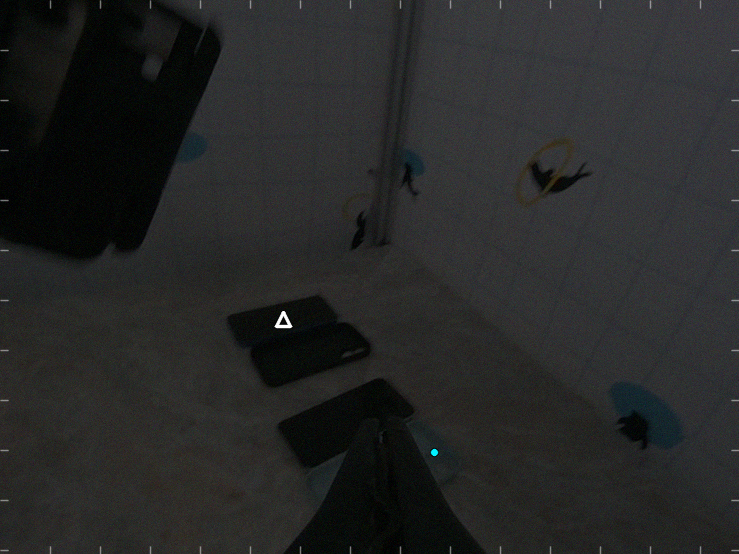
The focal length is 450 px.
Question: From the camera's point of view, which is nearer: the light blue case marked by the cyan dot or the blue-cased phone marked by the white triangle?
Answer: the light blue case

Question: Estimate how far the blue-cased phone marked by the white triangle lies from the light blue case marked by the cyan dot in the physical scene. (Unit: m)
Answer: roughly 0.280 m

